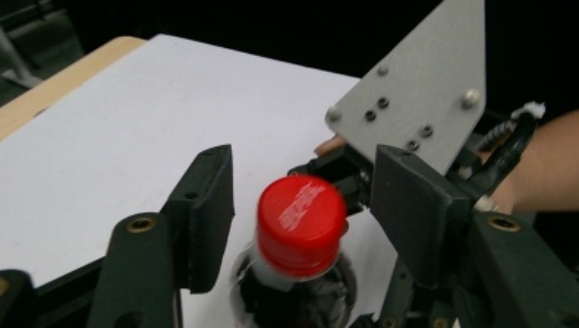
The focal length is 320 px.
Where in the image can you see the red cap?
[301, 224]

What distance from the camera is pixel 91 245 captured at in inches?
11.85

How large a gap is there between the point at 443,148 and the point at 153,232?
152mm

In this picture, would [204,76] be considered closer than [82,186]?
No

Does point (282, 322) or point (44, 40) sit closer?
point (282, 322)

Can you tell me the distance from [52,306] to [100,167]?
0.347 metres

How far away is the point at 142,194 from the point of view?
0.344 metres

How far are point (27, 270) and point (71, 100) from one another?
25.8 centimetres

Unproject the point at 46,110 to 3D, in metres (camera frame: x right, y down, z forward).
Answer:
(-0.333, -0.073, 0.426)

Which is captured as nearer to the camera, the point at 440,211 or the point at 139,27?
the point at 440,211

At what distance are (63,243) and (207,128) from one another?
205 mm

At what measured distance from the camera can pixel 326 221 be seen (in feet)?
0.378

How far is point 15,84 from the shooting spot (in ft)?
5.041

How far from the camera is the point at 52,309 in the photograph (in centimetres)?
6.4

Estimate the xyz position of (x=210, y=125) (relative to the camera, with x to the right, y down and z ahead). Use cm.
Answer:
(-10.6, -5.2, 42.4)

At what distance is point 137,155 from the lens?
0.381 m

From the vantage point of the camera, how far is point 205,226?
7.9 cm

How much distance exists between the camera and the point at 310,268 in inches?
4.79
